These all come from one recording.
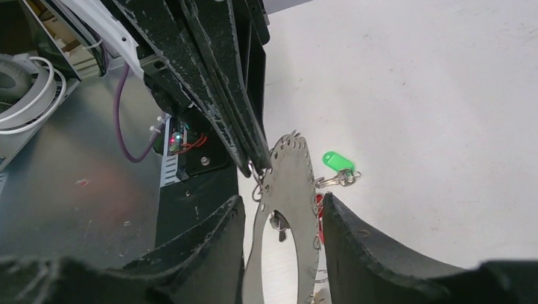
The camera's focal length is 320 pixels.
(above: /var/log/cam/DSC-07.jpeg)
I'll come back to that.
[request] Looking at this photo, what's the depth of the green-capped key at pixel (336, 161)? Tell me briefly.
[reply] I'd say 17.1 inches.
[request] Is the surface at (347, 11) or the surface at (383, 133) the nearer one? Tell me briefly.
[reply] I'd say the surface at (383, 133).
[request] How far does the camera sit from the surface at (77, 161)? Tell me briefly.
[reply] Around 23.7 inches.
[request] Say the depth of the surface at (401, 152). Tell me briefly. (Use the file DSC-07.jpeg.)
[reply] I'd estimate 16.3 inches.
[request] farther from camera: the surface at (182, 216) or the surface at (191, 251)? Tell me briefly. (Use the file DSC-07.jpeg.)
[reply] The surface at (182, 216) is the farther one.
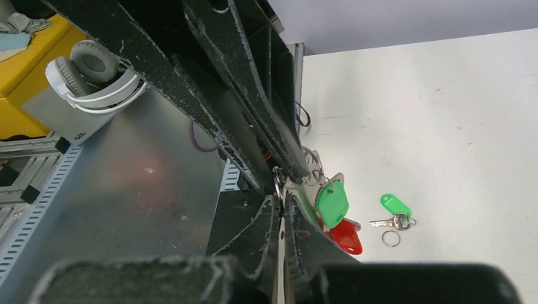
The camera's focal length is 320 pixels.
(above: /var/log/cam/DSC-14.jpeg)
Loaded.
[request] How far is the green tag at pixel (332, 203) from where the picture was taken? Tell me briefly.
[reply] The depth is 7.3 inches.
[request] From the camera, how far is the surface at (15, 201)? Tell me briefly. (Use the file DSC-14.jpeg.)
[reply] Depth: 24.3 inches.
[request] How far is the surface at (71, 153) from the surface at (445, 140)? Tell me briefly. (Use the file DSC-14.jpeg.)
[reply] Straight line: 28.5 inches.
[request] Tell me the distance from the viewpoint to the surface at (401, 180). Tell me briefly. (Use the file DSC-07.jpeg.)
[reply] Approximately 15.5 inches.
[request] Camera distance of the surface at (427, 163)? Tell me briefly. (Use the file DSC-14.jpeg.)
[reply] Roughly 18.9 inches.
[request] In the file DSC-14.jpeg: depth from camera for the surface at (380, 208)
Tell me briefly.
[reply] Approximately 17.7 inches.
